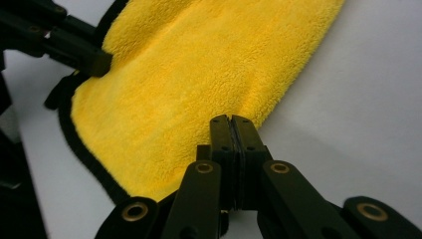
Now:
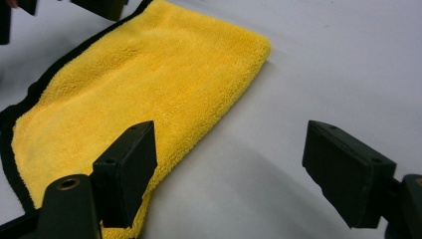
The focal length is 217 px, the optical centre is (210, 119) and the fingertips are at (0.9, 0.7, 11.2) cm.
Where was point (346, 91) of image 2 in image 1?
out of view
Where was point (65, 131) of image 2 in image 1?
[128, 96]
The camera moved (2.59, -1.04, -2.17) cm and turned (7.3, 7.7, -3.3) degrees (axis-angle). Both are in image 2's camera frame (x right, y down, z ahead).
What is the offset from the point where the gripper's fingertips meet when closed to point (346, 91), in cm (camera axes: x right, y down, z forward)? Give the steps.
Match in image 1: out of view, so can't triangulate
Estimated depth ≈ 16.0 cm
Right of the camera = (x − centre x) × depth ÷ focal length = (346 − 210) × 16.0 ÷ 217 = 10.0 cm
Down from the camera = (y − centre y) × depth ÷ focal length = (91 − 119) × 16.0 ÷ 217 = -2.1 cm
Offset = (right, down, depth) − fingertips = (10.0, -2.1, 16.0) − (0.9, 0.7, 11.2) = (9.1, -2.8, 4.8) cm
Would the fingertips close on that exact spot? no
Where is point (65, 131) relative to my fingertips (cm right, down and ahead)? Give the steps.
Match in image 1: (128, 96)
Lens distortion: too large to triangulate
Estimated depth ≈ 17.2 cm
Right of the camera = (x − centre x) × depth ÷ focal length = (65 − 210) × 17.2 ÷ 217 = -11.5 cm
Down from the camera = (y − centre y) × depth ÷ focal length = (131 − 119) × 17.2 ÷ 217 = 1.0 cm
Offset = (right, down, depth) − fingertips = (-11.5, 1.0, 17.2) − (0.9, 0.7, 11.2) = (-12.4, 0.3, 6.0) cm
Would the fingertips close on that exact spot? no
